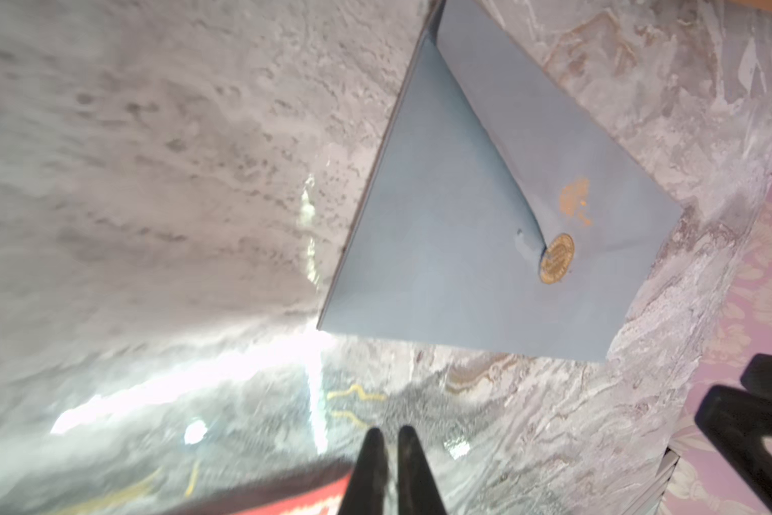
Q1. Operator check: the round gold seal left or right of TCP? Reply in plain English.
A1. I'm going with right.

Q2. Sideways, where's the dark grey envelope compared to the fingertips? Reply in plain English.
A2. Close to 1.7 inches right.

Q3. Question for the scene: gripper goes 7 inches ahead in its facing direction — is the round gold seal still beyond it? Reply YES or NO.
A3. NO

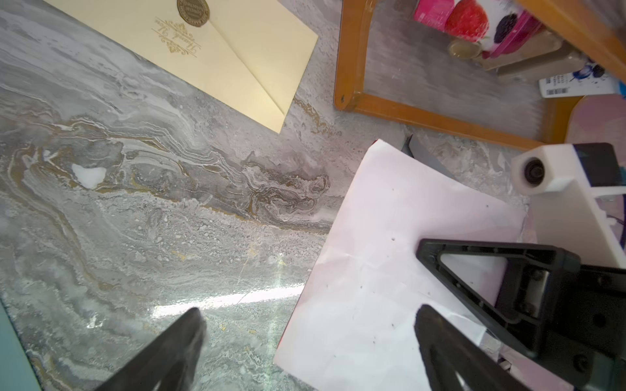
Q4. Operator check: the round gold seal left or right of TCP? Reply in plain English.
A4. I'm going with left.

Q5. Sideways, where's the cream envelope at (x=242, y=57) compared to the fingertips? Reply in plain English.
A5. Close to 2.5 inches left.

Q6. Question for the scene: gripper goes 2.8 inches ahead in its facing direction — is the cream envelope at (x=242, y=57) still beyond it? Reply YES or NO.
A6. YES

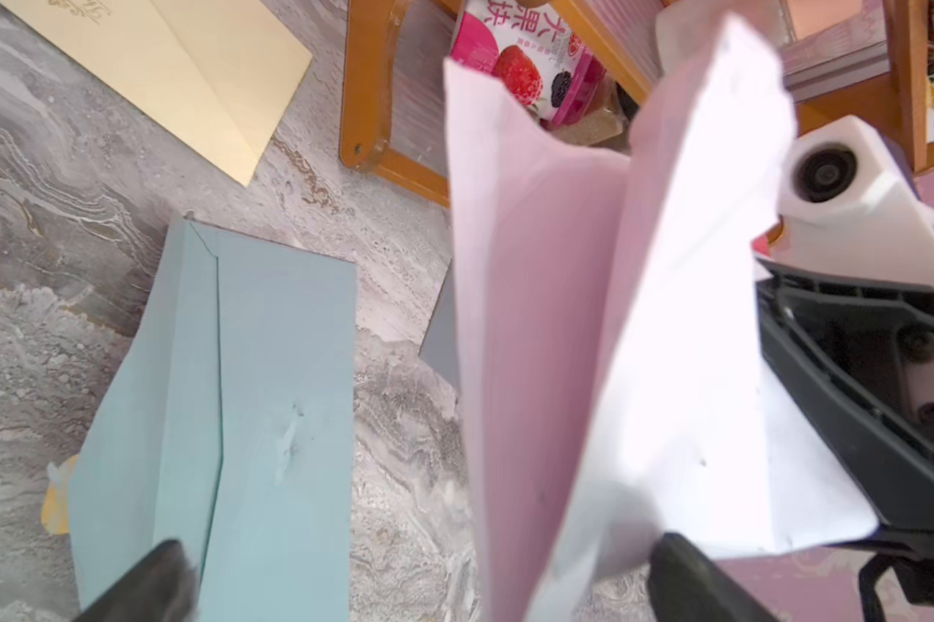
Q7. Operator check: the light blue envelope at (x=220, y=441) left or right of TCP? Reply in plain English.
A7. I'm going with left.

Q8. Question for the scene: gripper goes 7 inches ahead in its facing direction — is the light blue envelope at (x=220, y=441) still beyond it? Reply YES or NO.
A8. NO

